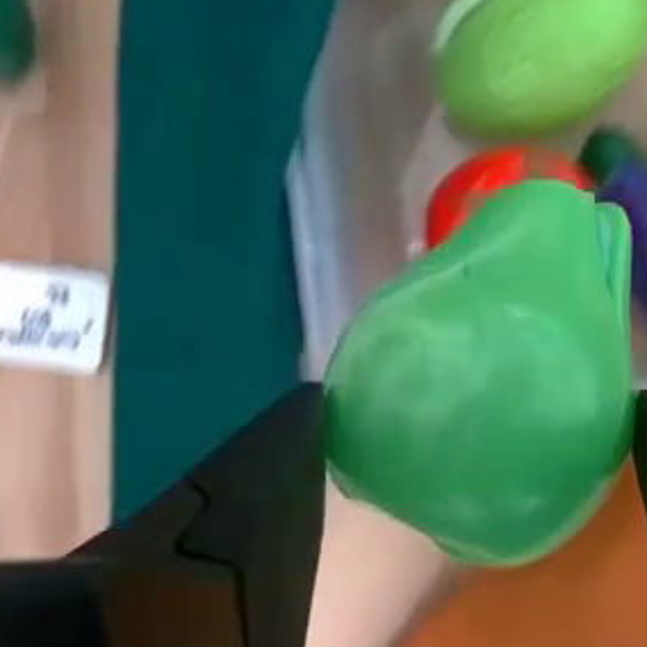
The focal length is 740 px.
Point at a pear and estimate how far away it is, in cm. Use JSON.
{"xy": [481, 374], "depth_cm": 10.0}
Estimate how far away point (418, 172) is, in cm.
26.2
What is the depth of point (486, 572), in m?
0.229
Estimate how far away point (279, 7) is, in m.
0.185
